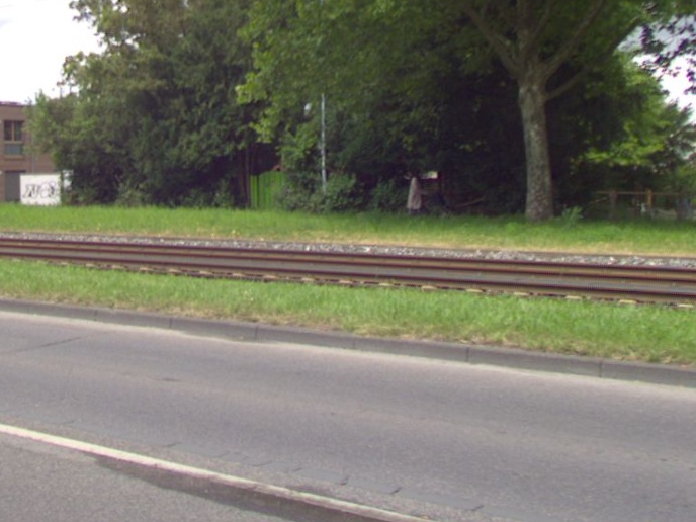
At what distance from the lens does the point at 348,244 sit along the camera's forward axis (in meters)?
21.4

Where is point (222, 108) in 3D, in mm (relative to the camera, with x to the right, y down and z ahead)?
(-4706, -5613, 38451)

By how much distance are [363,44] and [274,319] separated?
1570cm

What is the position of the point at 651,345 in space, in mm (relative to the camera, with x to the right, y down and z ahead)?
(2200, 595, 8542)

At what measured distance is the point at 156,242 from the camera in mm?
23429

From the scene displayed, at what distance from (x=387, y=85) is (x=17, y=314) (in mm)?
23395

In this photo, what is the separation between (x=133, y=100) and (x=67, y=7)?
232 inches

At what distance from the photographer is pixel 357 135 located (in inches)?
1344

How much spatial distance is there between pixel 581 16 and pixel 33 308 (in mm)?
18101

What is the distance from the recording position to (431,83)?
101 ft

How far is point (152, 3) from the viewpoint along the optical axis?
36.2 m

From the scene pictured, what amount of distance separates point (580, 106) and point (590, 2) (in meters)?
6.71

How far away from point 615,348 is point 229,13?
2792cm

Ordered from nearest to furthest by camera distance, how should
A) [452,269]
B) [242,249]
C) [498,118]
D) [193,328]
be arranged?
[193,328], [452,269], [242,249], [498,118]

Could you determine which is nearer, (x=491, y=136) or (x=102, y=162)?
(x=491, y=136)

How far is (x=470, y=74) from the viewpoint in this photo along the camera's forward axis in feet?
95.9

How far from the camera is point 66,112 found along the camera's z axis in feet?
132

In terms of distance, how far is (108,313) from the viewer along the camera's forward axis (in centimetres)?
1053

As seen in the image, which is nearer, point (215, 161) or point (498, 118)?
point (498, 118)

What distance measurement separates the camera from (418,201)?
31.2 m

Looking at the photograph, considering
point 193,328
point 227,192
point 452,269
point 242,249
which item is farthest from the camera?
point 227,192

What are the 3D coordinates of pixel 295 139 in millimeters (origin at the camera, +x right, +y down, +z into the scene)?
(-1901, -4346, 37836)

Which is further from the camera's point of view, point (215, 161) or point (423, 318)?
point (215, 161)
